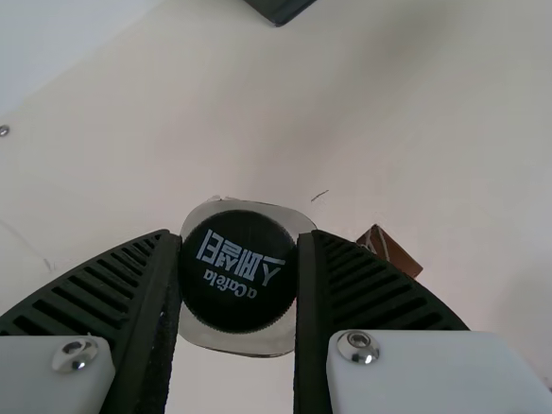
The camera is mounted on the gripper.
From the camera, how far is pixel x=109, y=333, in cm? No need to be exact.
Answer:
The camera is 8 cm from pixel x=109, y=333.
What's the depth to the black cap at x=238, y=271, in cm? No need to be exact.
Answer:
About 11 cm.
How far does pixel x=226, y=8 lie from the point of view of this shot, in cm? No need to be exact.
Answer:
Roughly 45 cm from the viewpoint.
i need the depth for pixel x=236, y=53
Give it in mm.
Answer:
Approximately 424 mm.
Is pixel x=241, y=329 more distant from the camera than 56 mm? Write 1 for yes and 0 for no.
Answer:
1
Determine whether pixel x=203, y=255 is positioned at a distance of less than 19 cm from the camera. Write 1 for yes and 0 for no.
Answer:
1
